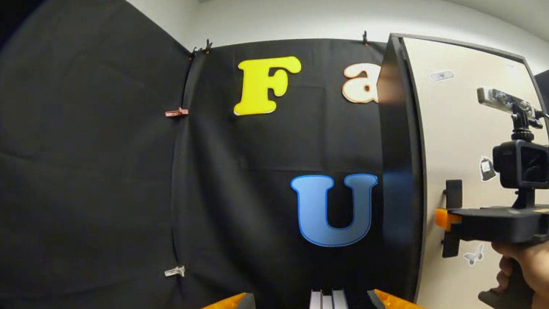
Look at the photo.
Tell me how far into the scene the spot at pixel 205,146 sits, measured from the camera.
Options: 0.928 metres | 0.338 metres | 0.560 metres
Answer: 0.928 metres
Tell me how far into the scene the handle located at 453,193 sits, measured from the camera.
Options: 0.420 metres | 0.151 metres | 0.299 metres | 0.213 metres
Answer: 0.299 metres
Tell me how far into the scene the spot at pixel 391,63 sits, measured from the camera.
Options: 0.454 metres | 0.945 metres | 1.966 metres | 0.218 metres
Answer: 0.454 metres
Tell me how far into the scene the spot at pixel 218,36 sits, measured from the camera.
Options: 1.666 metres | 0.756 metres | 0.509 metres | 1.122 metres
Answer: 1.122 metres
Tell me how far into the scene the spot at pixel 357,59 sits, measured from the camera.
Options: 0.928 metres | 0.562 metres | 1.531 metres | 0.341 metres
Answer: 0.928 metres
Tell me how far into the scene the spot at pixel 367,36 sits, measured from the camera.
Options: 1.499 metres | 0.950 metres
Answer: 0.950 metres
